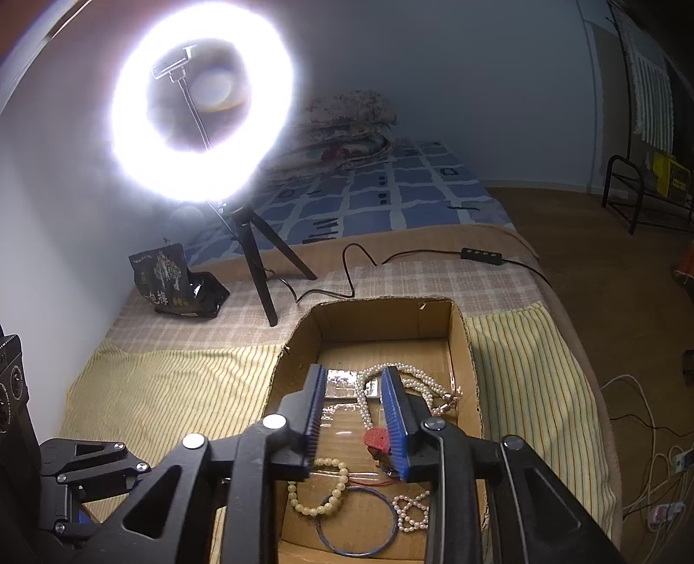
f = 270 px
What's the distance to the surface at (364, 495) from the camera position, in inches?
The camera is 7 in from the surface at (364, 495).
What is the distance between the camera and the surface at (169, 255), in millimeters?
Approximately 382 mm.
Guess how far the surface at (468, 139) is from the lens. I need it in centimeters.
It's about 121 cm away.
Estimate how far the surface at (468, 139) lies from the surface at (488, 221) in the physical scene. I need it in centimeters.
Just about 112 cm.
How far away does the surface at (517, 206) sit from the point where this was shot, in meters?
The camera is 1.17 m from the surface at (517, 206).
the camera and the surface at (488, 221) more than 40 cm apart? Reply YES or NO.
YES
